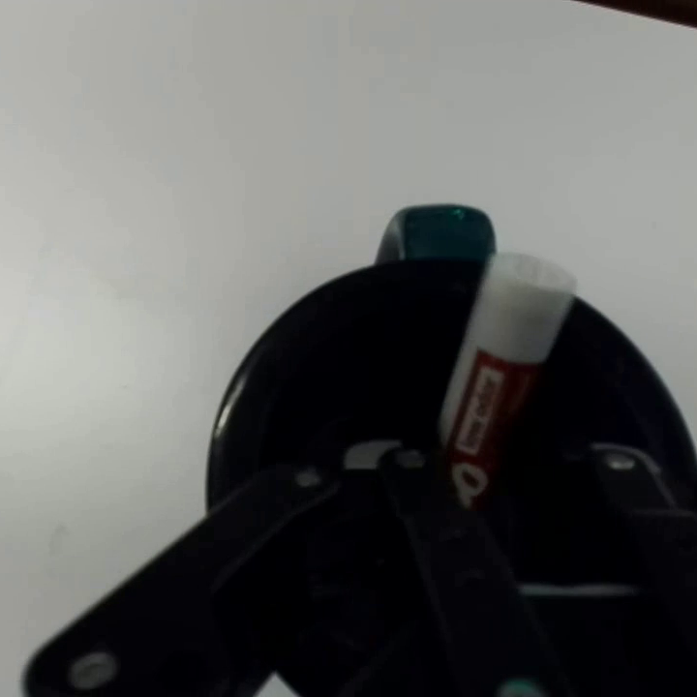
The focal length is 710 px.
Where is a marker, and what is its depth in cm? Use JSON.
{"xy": [525, 296], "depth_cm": 13.9}
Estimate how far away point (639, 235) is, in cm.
28.0
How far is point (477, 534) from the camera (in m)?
0.098
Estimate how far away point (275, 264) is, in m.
0.257
